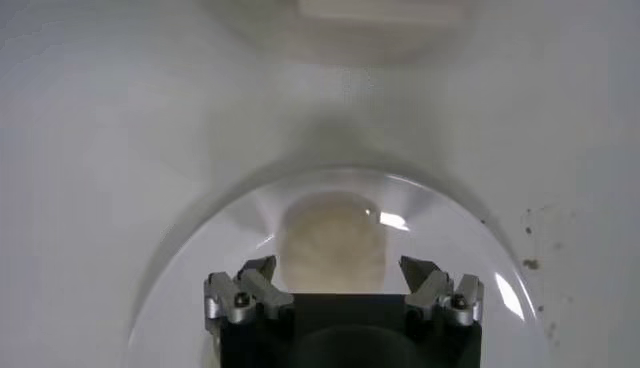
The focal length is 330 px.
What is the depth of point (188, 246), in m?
0.23
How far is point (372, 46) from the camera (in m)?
0.28
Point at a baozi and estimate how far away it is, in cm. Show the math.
Position in the image: (330, 243)
Endpoints: (276, 241), (386, 241)
Size in the image = 386 − 276 = 110 px
Physical size ≈ 8.7 cm
Distance from the camera = focal length × physical size / size in the image = 330 × 8.7 / 110 = 26.1 cm
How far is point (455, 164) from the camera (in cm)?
28.0
